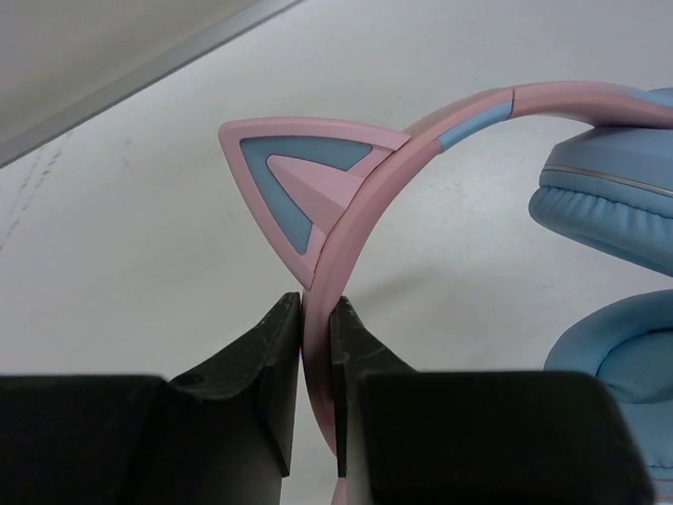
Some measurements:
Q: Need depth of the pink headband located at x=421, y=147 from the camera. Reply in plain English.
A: About 12.7 cm.
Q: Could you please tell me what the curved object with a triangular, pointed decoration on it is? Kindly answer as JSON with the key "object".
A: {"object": "cat-ear headphones"}
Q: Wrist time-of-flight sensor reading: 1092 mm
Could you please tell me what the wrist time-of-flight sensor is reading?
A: 1092 mm
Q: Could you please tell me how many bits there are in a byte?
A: Eight bits
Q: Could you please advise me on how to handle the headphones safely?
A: Grip the headband gently and avoid bending or twisting it.
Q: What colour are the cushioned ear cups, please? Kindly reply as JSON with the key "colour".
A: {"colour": "light blue"}
